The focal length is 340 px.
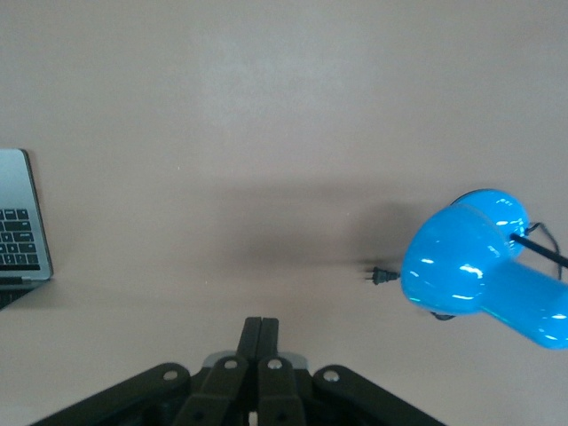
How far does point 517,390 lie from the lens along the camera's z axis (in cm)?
62.3

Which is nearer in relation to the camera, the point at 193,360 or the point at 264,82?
the point at 264,82

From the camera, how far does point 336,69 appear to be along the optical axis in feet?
1.59

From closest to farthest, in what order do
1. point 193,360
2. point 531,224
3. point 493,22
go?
point 493,22 < point 531,224 < point 193,360

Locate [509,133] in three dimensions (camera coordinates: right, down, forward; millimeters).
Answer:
(333, -120, 506)

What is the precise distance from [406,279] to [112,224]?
44.9 cm

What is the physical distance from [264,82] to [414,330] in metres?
0.47

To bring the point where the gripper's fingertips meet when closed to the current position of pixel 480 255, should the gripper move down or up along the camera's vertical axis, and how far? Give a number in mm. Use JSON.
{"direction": "up", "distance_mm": 23}

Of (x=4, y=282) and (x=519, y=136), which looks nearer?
(x=519, y=136)

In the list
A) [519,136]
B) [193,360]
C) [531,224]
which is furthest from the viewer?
[193,360]

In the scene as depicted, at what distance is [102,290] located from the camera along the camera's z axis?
1.880 ft

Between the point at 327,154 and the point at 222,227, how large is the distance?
200 millimetres

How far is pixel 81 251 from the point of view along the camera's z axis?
555 mm

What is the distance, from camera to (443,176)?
0.52 metres

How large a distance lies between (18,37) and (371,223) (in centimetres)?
57.4

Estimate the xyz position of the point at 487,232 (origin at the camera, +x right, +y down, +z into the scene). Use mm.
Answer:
(187, 17, 316)

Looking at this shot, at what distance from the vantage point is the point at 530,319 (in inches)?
10.34

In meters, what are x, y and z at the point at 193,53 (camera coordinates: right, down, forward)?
(-0.131, -0.226, 0.480)

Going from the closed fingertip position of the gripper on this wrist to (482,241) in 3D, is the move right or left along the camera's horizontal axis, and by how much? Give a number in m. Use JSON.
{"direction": "right", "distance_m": 0.189}

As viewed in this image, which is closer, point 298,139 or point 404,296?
point 298,139

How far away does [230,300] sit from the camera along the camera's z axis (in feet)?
1.90

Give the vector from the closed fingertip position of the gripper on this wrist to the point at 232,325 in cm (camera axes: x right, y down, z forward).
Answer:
(-8.1, 13.1, 42.6)

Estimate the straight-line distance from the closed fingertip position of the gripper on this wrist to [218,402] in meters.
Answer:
0.07

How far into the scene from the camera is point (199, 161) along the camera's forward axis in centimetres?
51.9

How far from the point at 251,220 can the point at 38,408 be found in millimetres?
547

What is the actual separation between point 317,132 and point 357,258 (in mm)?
211

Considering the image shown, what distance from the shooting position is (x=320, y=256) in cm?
55.8
